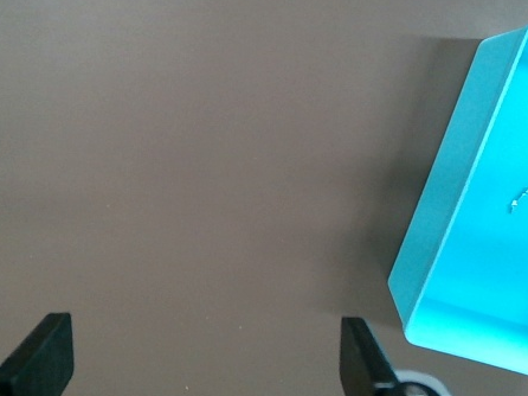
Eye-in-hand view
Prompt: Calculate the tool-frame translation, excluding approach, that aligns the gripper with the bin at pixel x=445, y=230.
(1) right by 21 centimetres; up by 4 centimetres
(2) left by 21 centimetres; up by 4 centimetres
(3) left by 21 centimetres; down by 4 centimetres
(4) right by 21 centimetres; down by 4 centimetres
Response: (4) right by 21 centimetres; down by 4 centimetres

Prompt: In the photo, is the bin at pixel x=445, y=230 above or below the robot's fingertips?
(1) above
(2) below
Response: (1) above

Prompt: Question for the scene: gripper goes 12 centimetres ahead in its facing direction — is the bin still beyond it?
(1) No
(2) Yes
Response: (2) Yes

